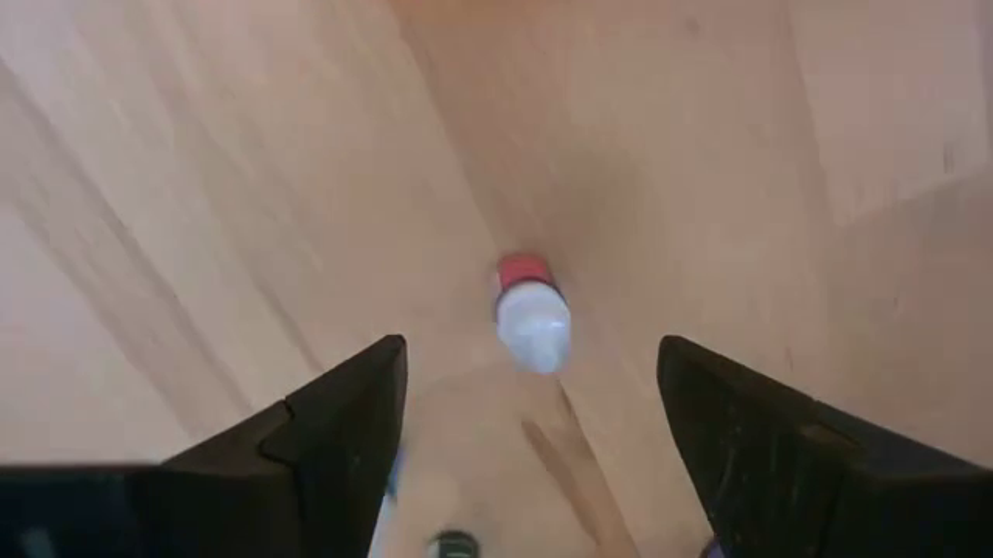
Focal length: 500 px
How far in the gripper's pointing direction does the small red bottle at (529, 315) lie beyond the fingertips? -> 11 mm
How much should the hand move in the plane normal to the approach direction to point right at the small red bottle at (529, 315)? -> left: 3 mm, up: 7 mm
